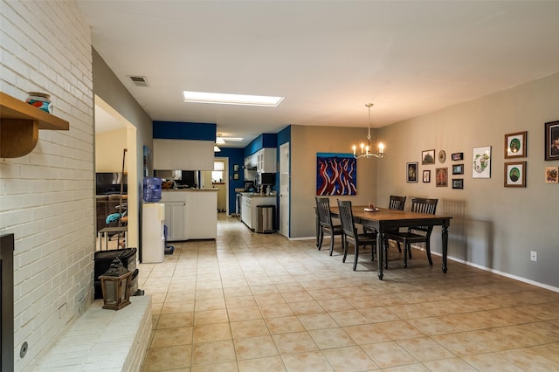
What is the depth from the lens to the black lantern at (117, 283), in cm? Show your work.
Opposite edges: (117, 257), (113, 310)
Real size across the view ≈ 35.9 cm
Size in the image = √((117 − 113)² + (310 − 257)²) = 53 px
Focal length ≈ 320 px
Depth = focal length × real size / size in the image = 320 × 35.9 / 53 = 216.8 cm
